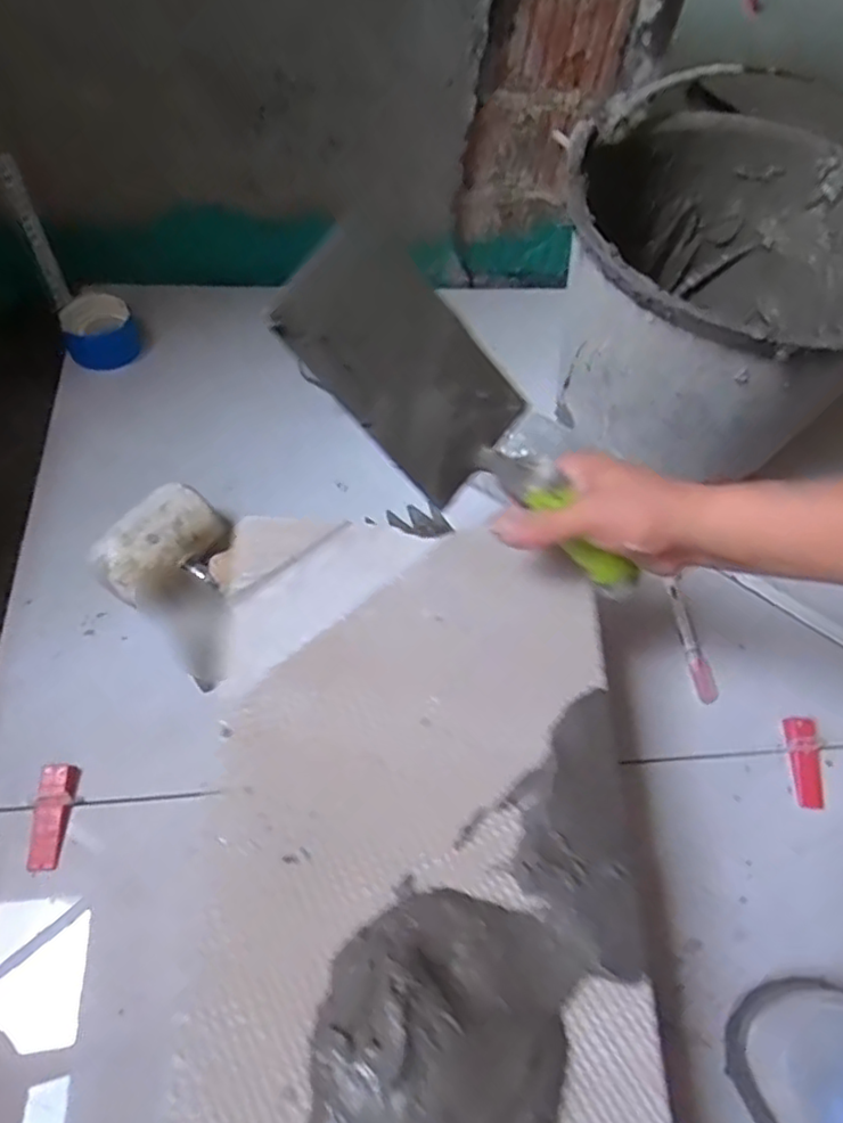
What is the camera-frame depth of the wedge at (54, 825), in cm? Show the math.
Edges: (63, 764), (36, 873)
Real size across the line of sight ≈ 8.3 cm
Size in pixels = sqrt((63 - 36)^2 + (873 - 764)^2) = 112 px
Focal length ≈ 720 px
Distance = focal length * real size / size in pixels = 720 * 8.3 / 112 = 53.4 cm
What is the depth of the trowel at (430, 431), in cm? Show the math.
Edges: (328, 233), (626, 591)
Real size across the line of sight ≈ 30.1 cm
Size in pixels = sqrt((626 - 328)^2 + (591 - 233)^2) = 466 px
Distance = focal length * real size / size in pixels = 720 * 30.1 / 466 = 46.5 cm
